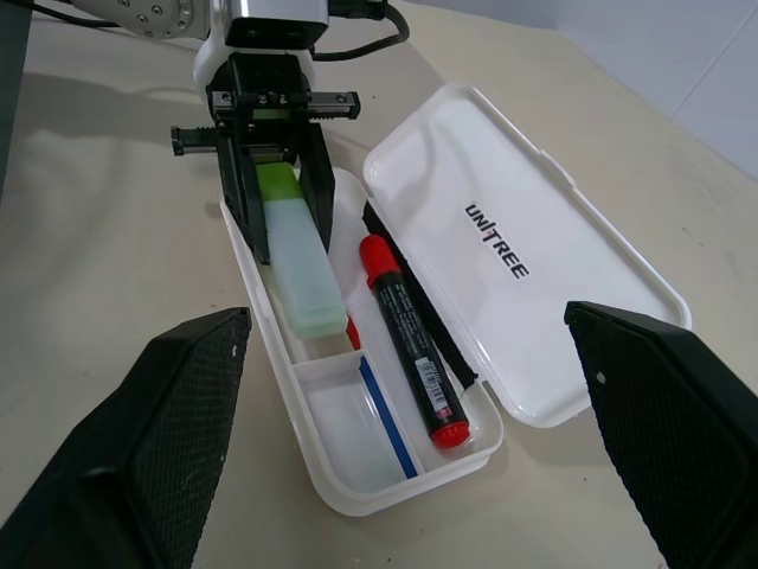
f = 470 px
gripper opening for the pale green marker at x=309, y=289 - 2.6 cm
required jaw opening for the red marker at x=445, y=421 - 1.7 cm
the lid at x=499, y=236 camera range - 24.6 cm
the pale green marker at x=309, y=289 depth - 22.4 cm
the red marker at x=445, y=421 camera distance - 20.8 cm
